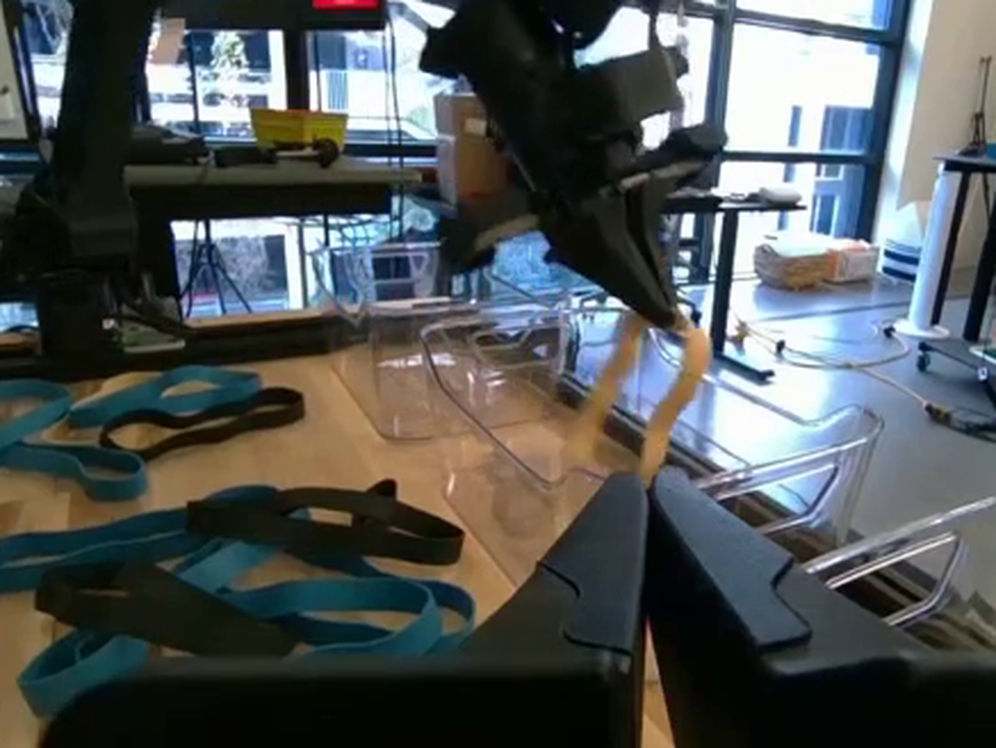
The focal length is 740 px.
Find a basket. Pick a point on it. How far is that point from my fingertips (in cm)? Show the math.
Where the fingertips would meet: pixel (652, 501), depth: about 10.9 cm
Basket: pixel (286, 126), depth: about 127.4 cm
Forward = object depth - fingertip depth = 127.4 - 10.9 = 116.5 cm
Right of the fingertips: about -52.1 cm
Down from the fingertips: about -44.9 cm
Straight-line distance = sqrt(forward^2 + right^2 + down^2) = sqrt(116.5^2 + (-52.1)^2 + (-44.9)^2) = 135.3 cm
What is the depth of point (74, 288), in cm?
62.6
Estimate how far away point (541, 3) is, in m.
0.391
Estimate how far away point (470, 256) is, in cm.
37.1
